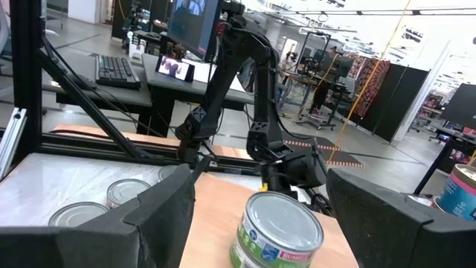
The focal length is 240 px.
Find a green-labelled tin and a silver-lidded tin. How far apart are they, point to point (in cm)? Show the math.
Green-labelled tin: pixel (280, 229), depth ≈ 22.3 cm
Silver-lidded tin: pixel (124, 190), depth ≈ 49.5 cm
Offset across the image ≈ 27.9 cm
Depth offset = 49.5 - 22.3 = 27.2 cm
Straight-line distance = √(offset across the image² + depth offset²) = √(27.9² + 27.2²) = 39.0 cm
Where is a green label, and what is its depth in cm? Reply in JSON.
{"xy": [273, 256], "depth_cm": 22.1}
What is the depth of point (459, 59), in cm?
390.1
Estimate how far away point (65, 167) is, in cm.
54.2
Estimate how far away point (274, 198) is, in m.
0.247
